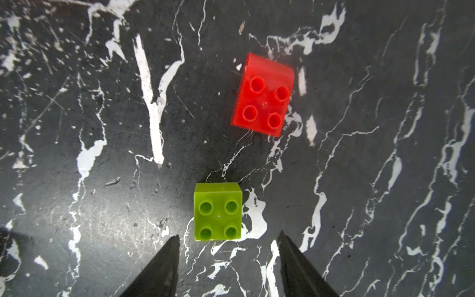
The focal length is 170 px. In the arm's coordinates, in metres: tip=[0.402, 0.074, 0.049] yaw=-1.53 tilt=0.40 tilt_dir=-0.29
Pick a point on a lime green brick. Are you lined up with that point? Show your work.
Lime green brick: at (218, 197)
Going straight down, the gripper lands at: (229, 232)
Offset right in the picture ≈ -0.007 m
Offset up in the picture ≈ 0.022 m
Picture right, in the arm's axes = (cos(yaw), sin(yaw)) = (cos(-1.53), sin(-1.53)) = (0.041, -0.999)
Picture up, in the arm's axes = (-sin(yaw), cos(yaw)) = (0.999, 0.041)
Move = offset right × picture right + offset up × picture up = -0.007 × (0.041, -0.999) + 0.022 × (0.999, 0.041) = (0.022, 0.008) m
Goal = tip + move = (0.402, 0.074) + (0.022, 0.008) = (0.424, 0.082) m
Distance to move = √(0.022² + 0.008²) = 0.023 m
Lined up (within 0.02 m)? 0.023 ≥ 0.02, so no
